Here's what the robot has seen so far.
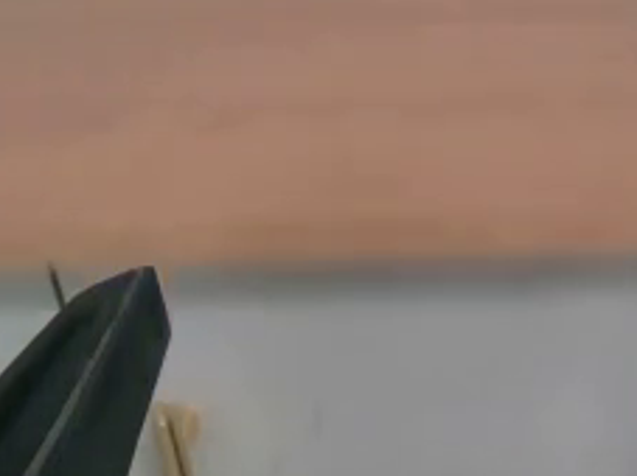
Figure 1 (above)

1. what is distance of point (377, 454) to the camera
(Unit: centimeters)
36.6 cm
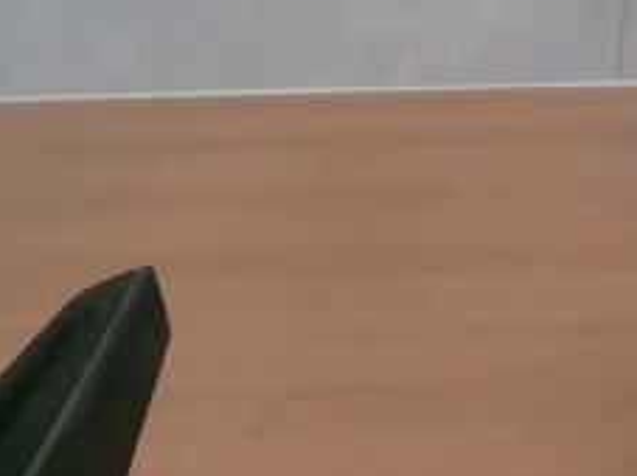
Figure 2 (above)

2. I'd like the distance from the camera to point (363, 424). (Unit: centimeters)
45.0 cm
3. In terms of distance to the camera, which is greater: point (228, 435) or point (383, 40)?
Point (383, 40)
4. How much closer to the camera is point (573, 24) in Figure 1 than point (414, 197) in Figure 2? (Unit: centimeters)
18.4 cm
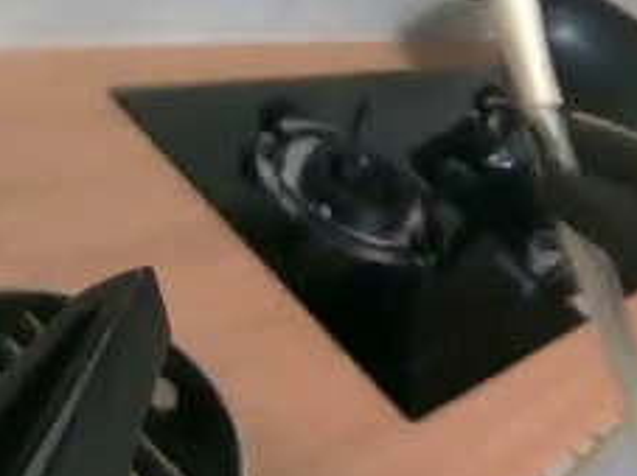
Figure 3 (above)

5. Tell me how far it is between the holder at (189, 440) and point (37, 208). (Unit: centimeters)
36.4 cm
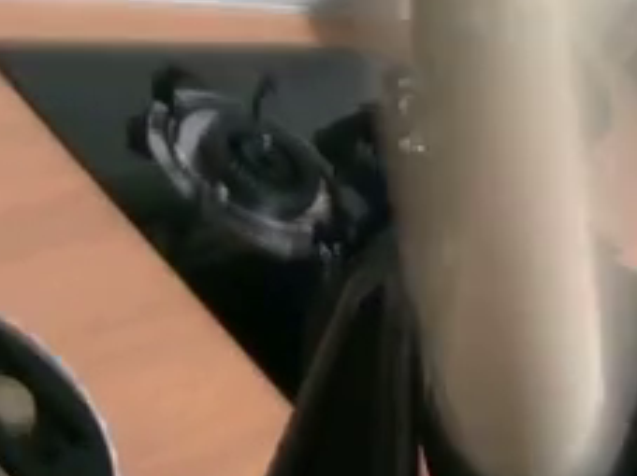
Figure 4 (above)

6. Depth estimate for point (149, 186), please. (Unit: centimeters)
68.8 cm
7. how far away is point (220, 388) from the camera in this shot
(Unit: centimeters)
62.4 cm
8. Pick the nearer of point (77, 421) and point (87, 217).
Point (77, 421)
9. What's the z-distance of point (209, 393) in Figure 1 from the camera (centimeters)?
35.3 cm
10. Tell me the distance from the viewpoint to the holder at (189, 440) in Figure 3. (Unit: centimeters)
34.1 cm
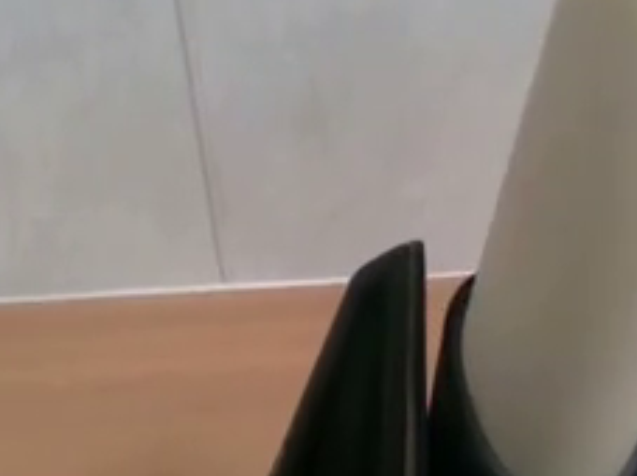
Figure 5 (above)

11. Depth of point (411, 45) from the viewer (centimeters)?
61.7 cm
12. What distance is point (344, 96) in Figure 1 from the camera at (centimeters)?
40.1 cm
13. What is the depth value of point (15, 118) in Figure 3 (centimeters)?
71.4 cm
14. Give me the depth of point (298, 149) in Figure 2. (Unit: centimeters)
76.7 cm
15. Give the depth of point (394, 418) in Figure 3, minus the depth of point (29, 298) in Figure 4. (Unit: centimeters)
11.1 cm
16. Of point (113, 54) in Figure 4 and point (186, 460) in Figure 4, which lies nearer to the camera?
Point (186, 460) in Figure 4
